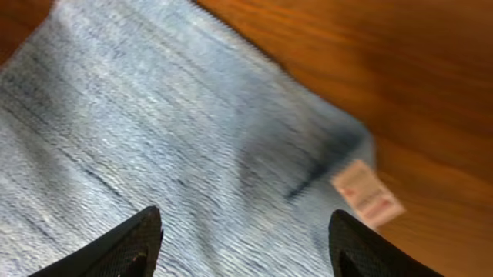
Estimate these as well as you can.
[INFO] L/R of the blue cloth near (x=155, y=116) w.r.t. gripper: left
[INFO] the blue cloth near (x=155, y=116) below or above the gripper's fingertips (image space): above
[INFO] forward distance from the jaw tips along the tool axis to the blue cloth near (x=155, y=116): 3.4 in
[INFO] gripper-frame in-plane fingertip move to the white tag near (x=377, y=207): right 3.4 in, down 1.4 in
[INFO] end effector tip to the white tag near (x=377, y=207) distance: 4.3 in
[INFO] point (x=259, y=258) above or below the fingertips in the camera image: below
